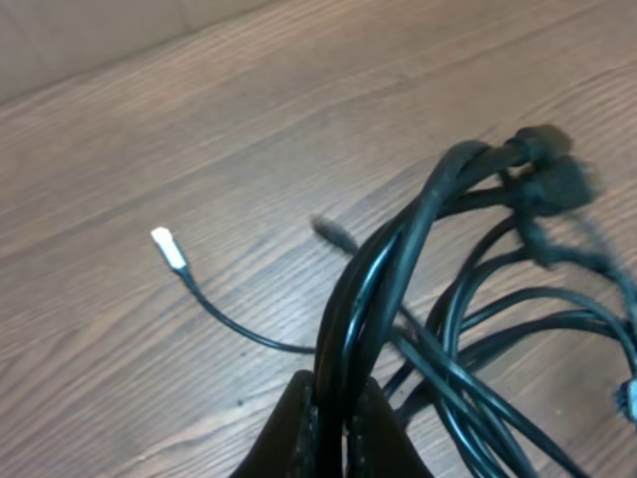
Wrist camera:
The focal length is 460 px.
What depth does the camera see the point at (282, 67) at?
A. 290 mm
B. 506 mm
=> B
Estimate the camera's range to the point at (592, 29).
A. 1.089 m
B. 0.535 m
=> B
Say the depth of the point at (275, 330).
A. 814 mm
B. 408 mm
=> B
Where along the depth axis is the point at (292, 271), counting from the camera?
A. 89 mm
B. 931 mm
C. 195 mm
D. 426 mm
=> D
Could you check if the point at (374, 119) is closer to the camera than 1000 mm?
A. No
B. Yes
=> B
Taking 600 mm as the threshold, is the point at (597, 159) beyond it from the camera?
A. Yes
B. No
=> B
